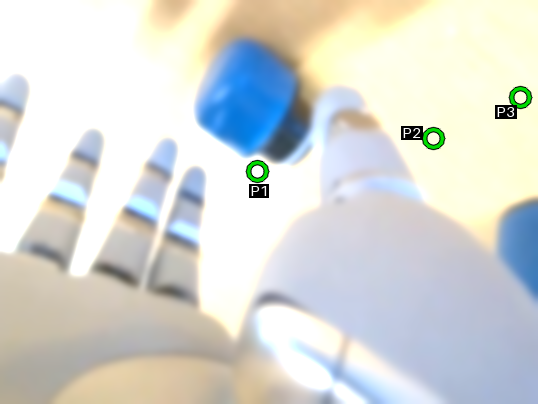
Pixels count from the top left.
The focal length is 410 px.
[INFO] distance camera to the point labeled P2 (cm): 23
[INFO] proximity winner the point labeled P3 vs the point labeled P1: point labeled P3
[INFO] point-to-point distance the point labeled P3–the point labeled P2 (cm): 4
